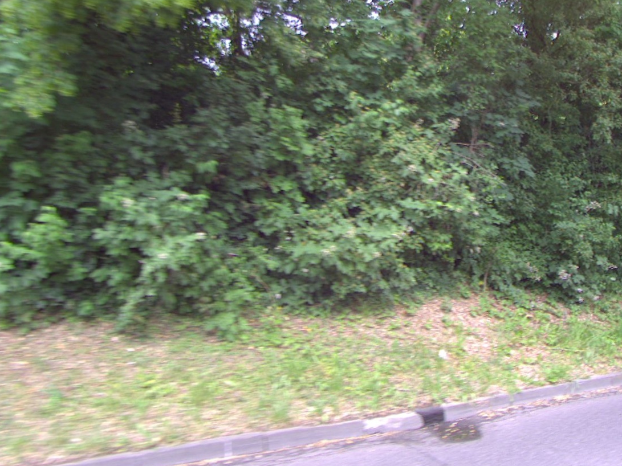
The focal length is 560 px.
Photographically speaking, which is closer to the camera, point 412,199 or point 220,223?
point 220,223

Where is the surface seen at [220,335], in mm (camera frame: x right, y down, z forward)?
(-983, 1069, 6065)

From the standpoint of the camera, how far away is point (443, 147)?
8.20 m

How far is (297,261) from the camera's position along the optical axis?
6855 millimetres

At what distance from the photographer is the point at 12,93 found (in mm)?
4549

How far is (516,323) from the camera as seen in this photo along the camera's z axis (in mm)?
8406

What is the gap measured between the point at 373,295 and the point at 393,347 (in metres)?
1.52

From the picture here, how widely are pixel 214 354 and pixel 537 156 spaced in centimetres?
800

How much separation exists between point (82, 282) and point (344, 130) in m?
3.78

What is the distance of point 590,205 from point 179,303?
7438 millimetres

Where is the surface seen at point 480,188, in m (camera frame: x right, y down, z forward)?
(2.70, -0.68, 8.90)

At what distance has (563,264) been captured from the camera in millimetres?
9636

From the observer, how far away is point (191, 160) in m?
6.06

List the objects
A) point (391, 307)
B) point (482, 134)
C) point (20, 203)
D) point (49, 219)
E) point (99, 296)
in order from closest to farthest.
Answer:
point (49, 219)
point (20, 203)
point (99, 296)
point (391, 307)
point (482, 134)

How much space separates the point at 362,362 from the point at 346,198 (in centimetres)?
231

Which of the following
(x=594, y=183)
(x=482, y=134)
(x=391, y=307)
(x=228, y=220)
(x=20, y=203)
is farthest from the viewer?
(x=594, y=183)

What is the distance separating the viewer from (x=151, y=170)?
611 cm

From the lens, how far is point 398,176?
7.98m

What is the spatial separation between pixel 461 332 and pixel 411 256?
5.29ft

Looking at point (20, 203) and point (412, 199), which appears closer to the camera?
point (20, 203)

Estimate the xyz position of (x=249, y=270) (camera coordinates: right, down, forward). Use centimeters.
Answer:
(-75, 45, 690)

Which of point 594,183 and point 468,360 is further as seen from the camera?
point 594,183

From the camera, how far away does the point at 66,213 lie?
5.78 m
